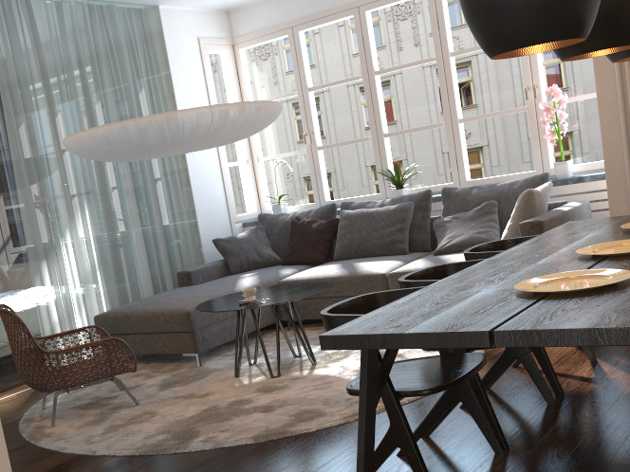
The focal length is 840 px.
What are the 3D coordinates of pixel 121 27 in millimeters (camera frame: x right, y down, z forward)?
(-1579, -1695, 6903)

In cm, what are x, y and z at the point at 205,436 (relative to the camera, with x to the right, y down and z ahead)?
(-53, 96, 395)

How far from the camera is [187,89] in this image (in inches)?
295

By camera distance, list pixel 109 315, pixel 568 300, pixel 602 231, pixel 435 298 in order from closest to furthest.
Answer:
pixel 568 300 → pixel 435 298 → pixel 602 231 → pixel 109 315

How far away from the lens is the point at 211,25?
7.87 meters

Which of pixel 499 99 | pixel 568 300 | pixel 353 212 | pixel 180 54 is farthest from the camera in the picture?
pixel 499 99

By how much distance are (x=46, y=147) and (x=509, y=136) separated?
58058 mm

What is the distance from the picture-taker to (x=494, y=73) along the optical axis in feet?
203

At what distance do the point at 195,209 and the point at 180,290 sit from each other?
3.84 ft

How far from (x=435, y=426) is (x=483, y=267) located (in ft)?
2.24

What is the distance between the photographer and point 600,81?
5.47 m

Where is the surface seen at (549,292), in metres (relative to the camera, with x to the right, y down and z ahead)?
(0.72, 0.18, 2.63)

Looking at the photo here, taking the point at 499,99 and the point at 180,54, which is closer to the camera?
the point at 180,54

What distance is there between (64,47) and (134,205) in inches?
52.0

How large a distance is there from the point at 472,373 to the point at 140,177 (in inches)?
181

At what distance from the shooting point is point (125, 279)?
262 inches

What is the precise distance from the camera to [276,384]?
4.77 metres

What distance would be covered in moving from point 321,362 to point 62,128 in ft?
9.03

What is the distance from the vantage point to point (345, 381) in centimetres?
459

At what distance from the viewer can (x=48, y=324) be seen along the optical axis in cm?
597

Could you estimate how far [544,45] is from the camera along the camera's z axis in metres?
2.75

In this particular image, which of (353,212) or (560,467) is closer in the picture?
(560,467)

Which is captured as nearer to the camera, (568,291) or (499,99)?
(568,291)
